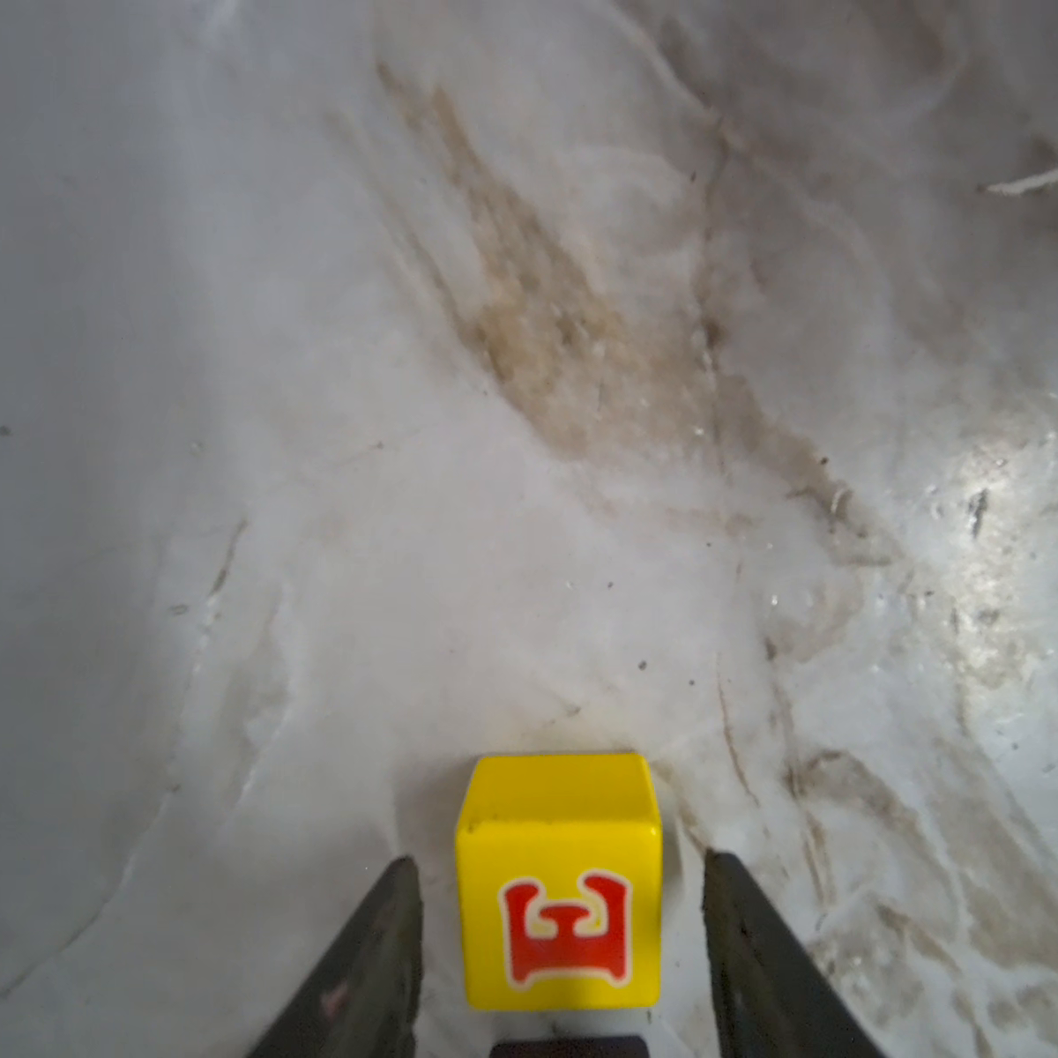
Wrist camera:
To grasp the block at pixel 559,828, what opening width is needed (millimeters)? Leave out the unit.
28
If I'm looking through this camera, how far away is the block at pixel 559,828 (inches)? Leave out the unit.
3.2
